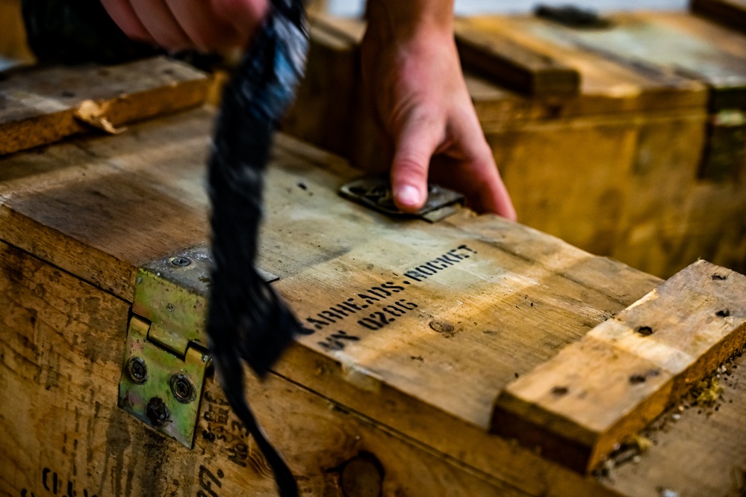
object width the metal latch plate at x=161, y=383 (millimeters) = 52
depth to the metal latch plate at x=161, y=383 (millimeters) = 698
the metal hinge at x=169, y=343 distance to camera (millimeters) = 688
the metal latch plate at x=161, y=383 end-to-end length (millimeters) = 75
